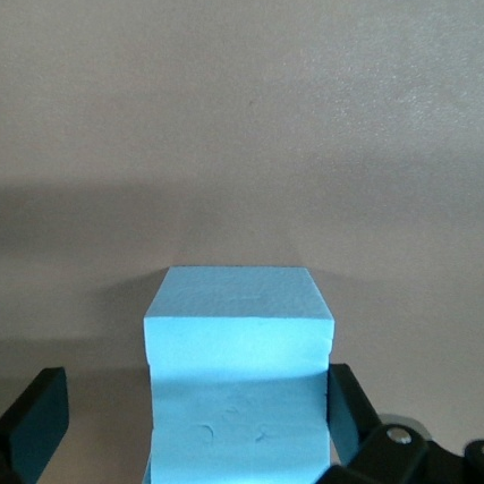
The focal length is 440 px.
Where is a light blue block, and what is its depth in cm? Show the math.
Location: (239, 337)
Edges: (151, 375), (325, 375)
Size in the image = 325 - 151 = 174 px
Physical size ≈ 5.7 cm
Distance from the camera = focal length · physical size / size in the image = 440 · 5.7 / 174 = 14.4 cm
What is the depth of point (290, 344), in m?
0.14
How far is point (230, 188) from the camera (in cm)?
18.9
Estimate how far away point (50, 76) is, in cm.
18.3
